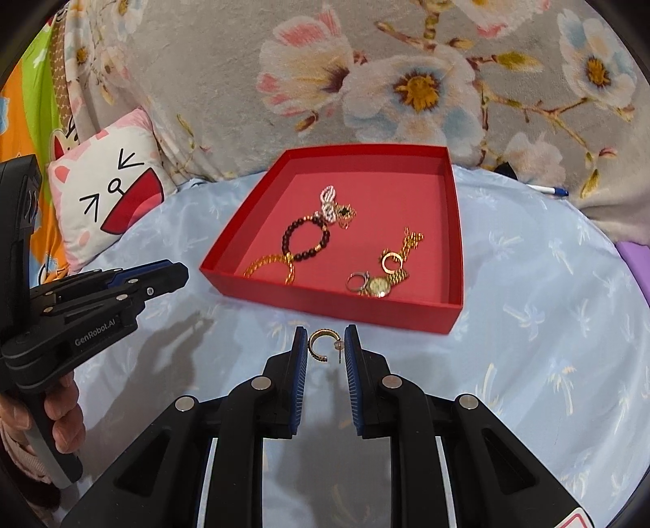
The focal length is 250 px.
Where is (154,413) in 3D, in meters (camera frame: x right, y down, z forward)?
(-0.160, 0.131, 0.166)

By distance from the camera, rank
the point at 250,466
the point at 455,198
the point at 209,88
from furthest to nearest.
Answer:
the point at 209,88, the point at 455,198, the point at 250,466

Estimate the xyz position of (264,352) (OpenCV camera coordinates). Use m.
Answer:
(-0.054, 0.070, 0.208)

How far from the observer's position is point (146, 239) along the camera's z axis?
41.3 cm

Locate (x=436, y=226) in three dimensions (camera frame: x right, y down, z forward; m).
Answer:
(0.125, -0.053, 0.262)

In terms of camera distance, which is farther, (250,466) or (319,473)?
(319,473)

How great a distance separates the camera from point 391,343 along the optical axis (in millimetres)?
195

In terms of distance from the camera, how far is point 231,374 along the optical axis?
0.194 m

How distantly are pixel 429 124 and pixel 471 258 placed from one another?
0.749ft

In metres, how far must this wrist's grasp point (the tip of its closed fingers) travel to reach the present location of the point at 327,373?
0.071

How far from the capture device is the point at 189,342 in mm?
225

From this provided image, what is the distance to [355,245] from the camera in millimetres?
272

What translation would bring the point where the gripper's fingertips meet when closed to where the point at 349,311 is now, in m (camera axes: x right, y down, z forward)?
(0.017, -0.005, 0.072)

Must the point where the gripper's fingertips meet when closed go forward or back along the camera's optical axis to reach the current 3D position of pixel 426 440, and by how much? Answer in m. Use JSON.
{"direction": "back", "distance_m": 0.078}

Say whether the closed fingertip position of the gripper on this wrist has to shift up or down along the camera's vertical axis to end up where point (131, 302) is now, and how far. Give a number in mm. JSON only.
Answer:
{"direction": "up", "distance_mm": 21}

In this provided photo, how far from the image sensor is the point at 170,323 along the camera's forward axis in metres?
0.246

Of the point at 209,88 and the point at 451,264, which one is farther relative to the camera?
the point at 209,88

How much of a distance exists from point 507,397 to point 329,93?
0.442 metres

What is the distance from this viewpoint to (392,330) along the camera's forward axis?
0.204m

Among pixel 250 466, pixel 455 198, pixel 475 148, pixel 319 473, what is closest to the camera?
pixel 250 466

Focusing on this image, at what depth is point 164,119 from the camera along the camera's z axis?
42.5 cm

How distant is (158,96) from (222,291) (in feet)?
1.687

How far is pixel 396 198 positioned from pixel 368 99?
172 millimetres

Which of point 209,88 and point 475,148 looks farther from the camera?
point 209,88

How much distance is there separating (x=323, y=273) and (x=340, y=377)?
0.111 m

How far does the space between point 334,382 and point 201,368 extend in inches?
4.88

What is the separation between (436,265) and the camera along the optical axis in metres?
0.233
